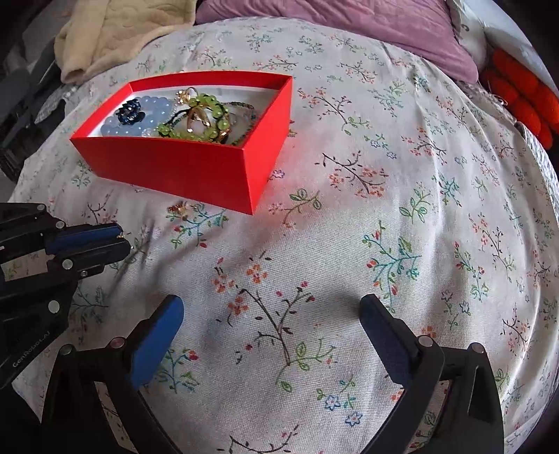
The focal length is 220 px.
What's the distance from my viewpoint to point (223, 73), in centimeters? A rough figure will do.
~13cm.

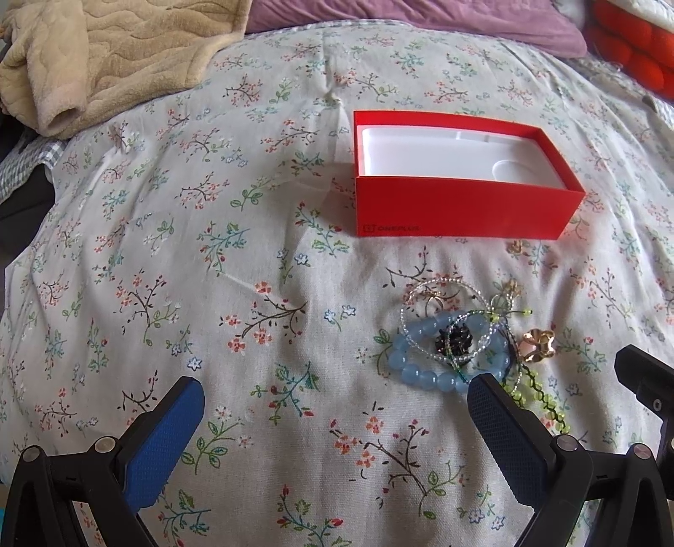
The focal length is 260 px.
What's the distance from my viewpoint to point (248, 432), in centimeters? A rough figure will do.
~16cm.

